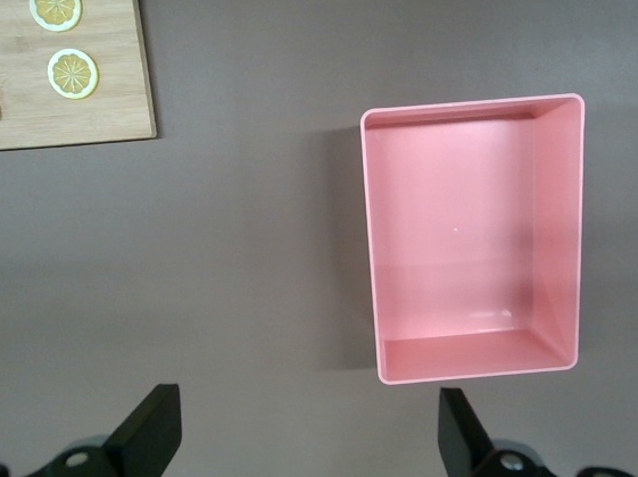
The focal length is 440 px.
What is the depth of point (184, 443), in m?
0.650
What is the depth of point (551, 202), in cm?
54.4
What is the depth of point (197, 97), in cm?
55.6
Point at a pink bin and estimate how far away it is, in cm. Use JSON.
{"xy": [474, 182], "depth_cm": 57.8}
